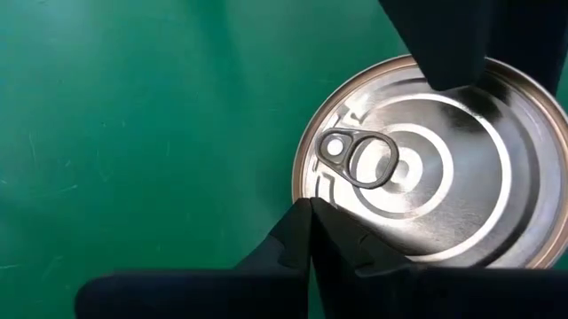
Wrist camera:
How far off is the point at (435, 219) from whoever took this picture? I need it in centimeters. Answer in a sentence.
=> It's 10.8 centimetres away.
How far off is the point at (24, 272) from whoever took this picture? I need it in centimeters. Answer in a sentence.
=> It's 13.2 centimetres away.
How far off is the point at (343, 79) from whoever took this picture? I need it in centimeters. Answer in a sentence.
=> It's 20.1 centimetres away.
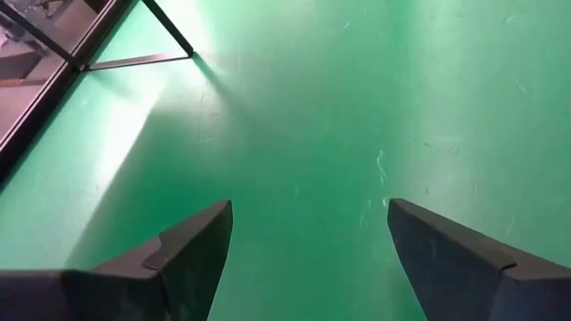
How far off is the point at (508, 168) from whoever took this picture? I need it in centimeters. Answer in a sentence.
=> It's 14.2 centimetres away.
How far off is the point at (128, 89) from whoever took this picture? I need it in centimeters. Answer in a sentence.
=> It's 32.1 centimetres away.
How far off is the point at (94, 22) from whoever took this picture? I need it in centimeters. Answer in a sentence.
=> It's 41.9 centimetres away.
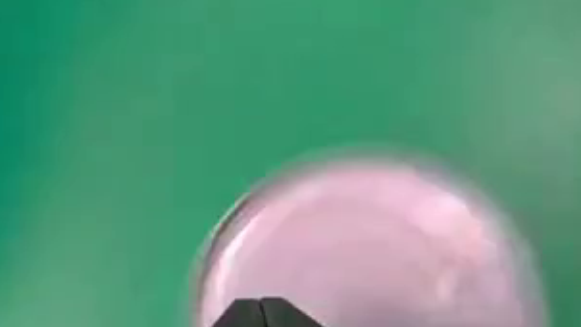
How far off is the point at (408, 193) from whoever took this picture? I need it in centimeters. Answer in a sentence.
=> It's 15.2 centimetres away.
How far off is the point at (580, 208) from whoever took this picture? I need it in centimeters. Answer in a sentence.
=> It's 17.1 centimetres away.
How far off is the point at (247, 124) from whoever took this picture? I need it in centimeters. Answer in a sentence.
=> It's 20.7 centimetres away.
